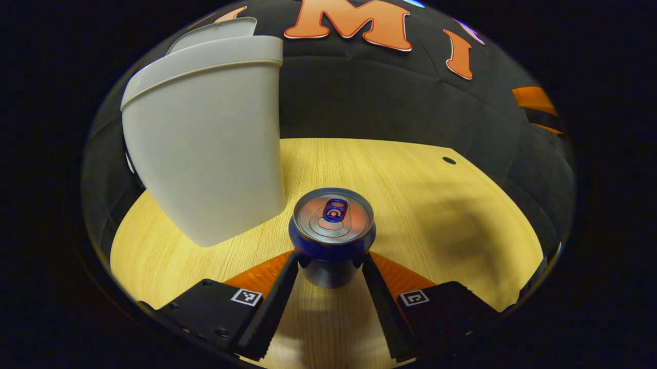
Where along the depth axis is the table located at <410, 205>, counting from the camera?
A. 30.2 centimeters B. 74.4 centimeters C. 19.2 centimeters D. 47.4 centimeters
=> A
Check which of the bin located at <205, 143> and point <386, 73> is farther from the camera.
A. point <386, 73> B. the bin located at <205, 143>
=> A
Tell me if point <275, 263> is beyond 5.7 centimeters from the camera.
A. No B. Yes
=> B
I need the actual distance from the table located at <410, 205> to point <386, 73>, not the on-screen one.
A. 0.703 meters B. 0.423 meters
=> B
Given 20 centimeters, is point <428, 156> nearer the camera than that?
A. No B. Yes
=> A
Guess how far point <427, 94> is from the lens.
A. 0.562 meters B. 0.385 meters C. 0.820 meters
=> B
